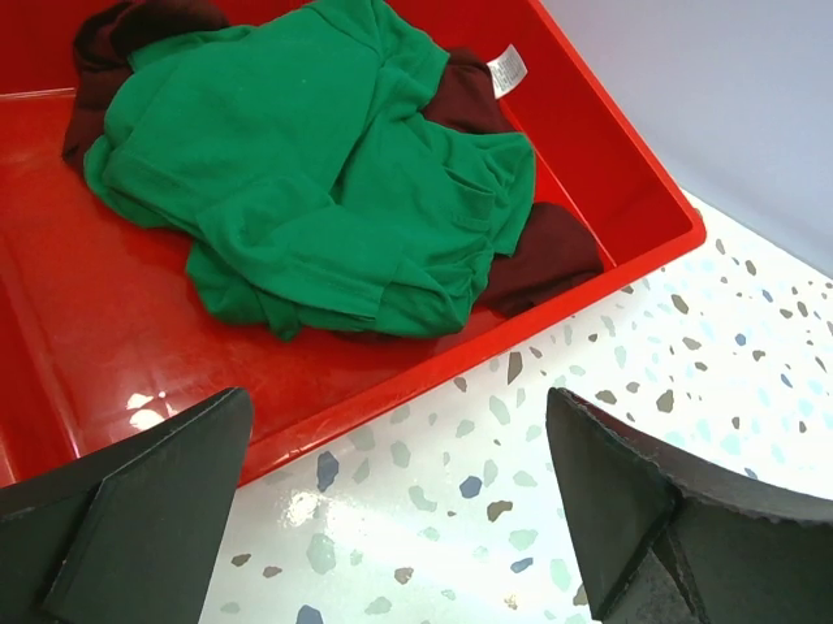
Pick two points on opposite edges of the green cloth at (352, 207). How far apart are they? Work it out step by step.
Actual size ≈ 23.9 cm
Opposite edges: (186, 35), (464, 322)
Apparent size = sqrt((464 - 186)^2 + (322 - 35)^2) = 400 px
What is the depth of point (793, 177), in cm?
51.7
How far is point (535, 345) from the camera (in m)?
0.372
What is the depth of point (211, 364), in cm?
27.8
